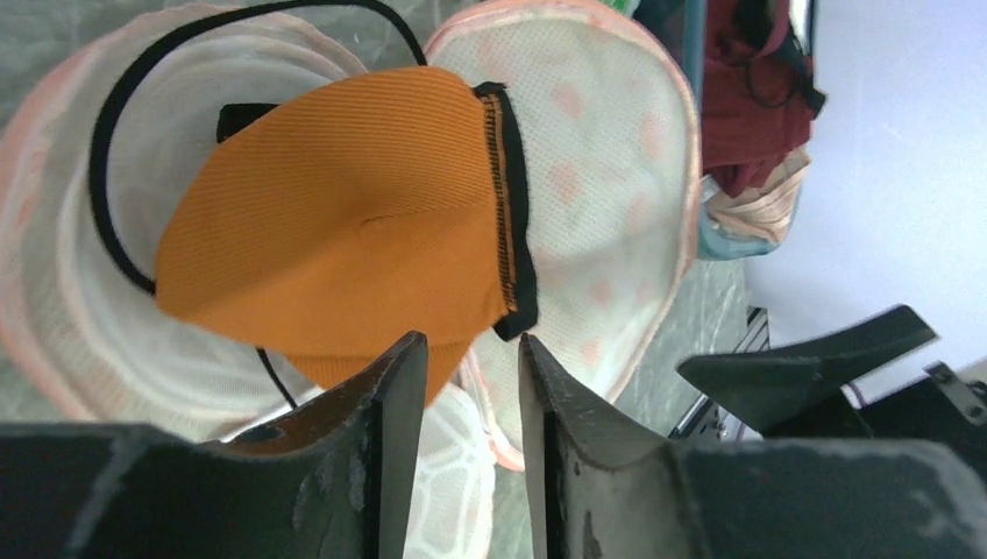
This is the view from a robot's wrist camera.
1. Forward distance along the approach axis, fingertips to the black strap at (128, 82)? Answer in a sentence.
I'd say 6.4 cm.
2. How much lateral travel brings the tool tip in line with the black strap at (128, 82)? Tell me briefly.
10.7 cm left, more or less.
